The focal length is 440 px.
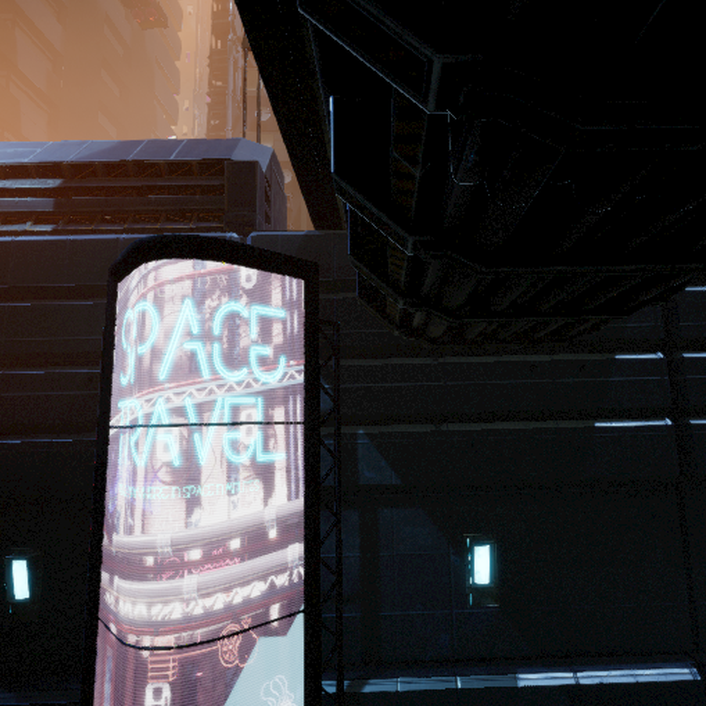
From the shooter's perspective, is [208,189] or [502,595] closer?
[502,595]

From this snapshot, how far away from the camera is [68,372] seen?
6355 mm

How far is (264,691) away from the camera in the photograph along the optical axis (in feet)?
18.2

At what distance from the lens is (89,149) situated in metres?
7.82

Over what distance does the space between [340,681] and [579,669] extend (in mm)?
3067

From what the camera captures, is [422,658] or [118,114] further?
[118,114]

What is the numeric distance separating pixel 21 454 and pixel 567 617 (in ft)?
24.8

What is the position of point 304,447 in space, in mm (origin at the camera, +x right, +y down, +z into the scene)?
(-579, 1173, 5537)

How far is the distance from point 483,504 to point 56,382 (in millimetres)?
6025

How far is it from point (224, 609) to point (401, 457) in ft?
10.1

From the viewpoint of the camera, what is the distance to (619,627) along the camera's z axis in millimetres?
5507

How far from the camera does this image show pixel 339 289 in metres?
6.47

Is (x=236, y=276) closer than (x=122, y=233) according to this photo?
Yes

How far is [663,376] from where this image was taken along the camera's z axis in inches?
227

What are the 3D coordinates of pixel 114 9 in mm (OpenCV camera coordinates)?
(-15226, -22174, 30590)

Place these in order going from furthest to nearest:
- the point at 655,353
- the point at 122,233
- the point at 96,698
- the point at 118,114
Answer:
the point at 118,114 > the point at 122,233 > the point at 655,353 > the point at 96,698

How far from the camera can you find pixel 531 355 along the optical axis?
6023 millimetres

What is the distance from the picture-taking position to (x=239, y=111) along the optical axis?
19.3m

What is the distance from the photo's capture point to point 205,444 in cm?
607

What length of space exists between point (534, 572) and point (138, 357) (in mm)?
6149

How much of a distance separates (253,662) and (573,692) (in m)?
4.08

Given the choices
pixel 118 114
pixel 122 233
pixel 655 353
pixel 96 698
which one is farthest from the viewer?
pixel 118 114

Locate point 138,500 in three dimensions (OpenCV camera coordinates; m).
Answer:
(-2.88, 2.00, 6.23)
